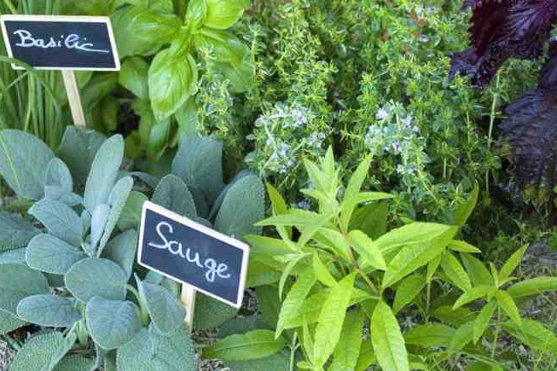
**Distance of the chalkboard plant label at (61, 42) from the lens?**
Its depth is about 111.7 centimeters.

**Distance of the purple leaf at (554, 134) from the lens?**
Its depth is about 107.7 centimeters.

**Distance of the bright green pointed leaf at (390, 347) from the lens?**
Its depth is about 94.7 centimeters.

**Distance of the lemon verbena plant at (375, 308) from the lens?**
Its depth is about 97.4 centimeters.

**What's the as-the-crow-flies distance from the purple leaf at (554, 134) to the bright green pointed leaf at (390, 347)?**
approx 24.5 centimeters

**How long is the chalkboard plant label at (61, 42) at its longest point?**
It's 9.6 centimeters long.

